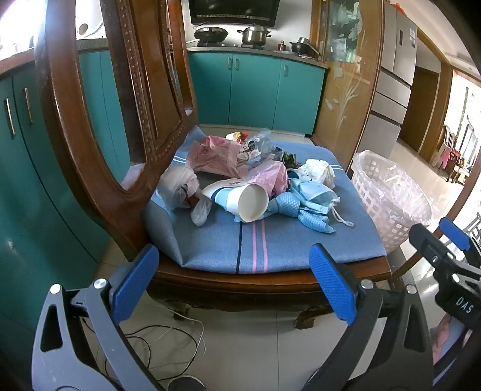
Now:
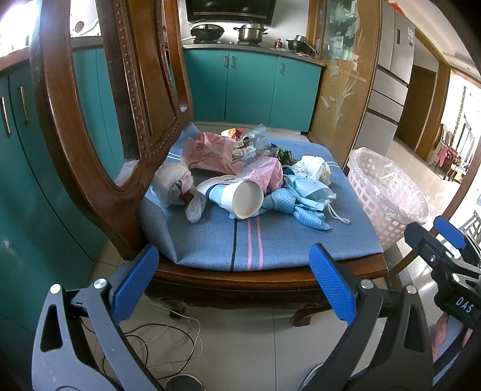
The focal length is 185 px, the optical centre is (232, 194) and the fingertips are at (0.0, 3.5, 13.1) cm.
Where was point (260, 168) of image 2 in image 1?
[265, 171]
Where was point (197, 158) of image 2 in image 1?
[202, 162]
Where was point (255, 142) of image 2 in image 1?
[260, 146]
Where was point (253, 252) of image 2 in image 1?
[258, 255]
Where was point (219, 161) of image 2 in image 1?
[224, 164]
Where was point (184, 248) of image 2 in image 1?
[190, 250]
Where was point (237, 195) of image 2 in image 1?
[243, 198]
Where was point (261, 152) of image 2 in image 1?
[266, 155]
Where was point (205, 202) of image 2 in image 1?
[210, 205]
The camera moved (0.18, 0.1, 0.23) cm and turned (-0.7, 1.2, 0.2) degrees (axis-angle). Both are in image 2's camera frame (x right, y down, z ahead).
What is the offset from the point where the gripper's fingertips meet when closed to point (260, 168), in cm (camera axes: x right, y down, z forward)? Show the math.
Same point in image 1: (265, 171)
Lens distortion: small
Corrected for the turn = (265, 171) rotated by (0.7, -1.2, -0.2) degrees = (261, 169)
Shift in x = 261 - 260 = 1 px, too small to triangulate
Depth by eye: about 27.8 cm
Right of the camera = (x - centre x) * depth / focal length = (260 - 232) * 27.8 / 185 = 4.2 cm
Down from the camera = (y - centre y) * depth / focal length = (168 - 194) * 27.8 / 185 = -3.9 cm
Offset = (right, down, depth) - fingertips = (4.2, -3.9, 27.8) - (0.0, 3.5, 13.1) = (4.2, -7.4, 14.7) cm
Between the fingers? no
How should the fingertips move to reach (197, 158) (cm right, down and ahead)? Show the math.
Same point in image 1: (202, 162)
Lens distortion: small
Corrected for the turn = (202, 162) rotated by (0.7, -1.2, -0.2) degrees = (198, 160)
Shift in y = 160 - 158 = 2 px, too small to triangulate
Depth by eye: about 36.5 cm
Right of the camera: about -7.3 cm
Down from the camera: about -7.1 cm
Offset = (right, down, depth) - fingertips = (-7.3, -7.1, 36.5) - (0.0, 3.5, 13.1) = (-7.3, -10.6, 23.4) cm
Between the fingers? no
